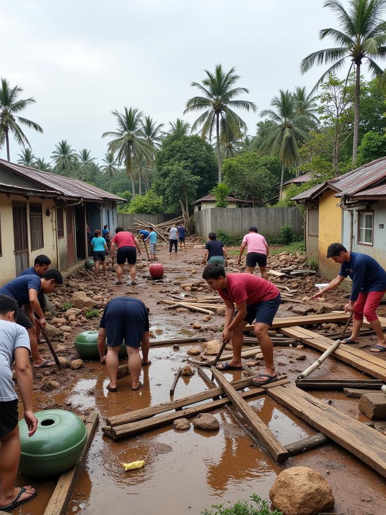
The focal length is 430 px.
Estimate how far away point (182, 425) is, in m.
4.656
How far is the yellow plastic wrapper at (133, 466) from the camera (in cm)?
391.4
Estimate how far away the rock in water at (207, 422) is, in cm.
461.3
